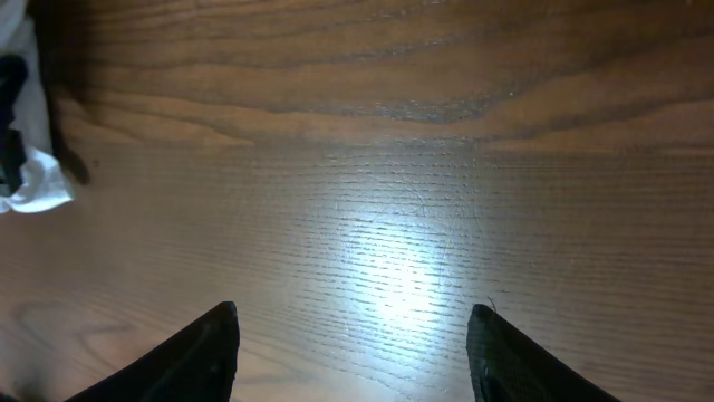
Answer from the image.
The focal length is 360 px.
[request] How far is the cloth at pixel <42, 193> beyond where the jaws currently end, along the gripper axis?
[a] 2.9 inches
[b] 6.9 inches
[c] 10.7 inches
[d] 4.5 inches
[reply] b
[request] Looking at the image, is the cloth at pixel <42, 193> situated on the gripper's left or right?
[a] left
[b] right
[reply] a
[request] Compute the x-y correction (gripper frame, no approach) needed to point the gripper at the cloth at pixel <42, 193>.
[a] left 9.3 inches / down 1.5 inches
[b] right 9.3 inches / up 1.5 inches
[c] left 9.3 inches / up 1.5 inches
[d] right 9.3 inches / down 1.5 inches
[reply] a
